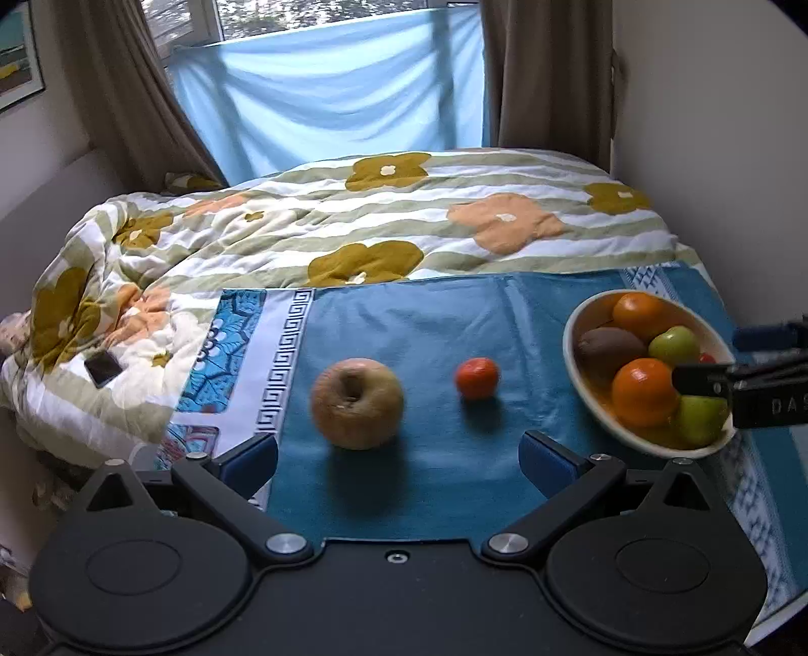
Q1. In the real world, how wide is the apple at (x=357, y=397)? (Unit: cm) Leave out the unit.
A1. 7

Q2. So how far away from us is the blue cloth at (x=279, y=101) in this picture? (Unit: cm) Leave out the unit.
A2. 128

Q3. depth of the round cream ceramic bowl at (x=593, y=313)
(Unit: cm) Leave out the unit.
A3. 35

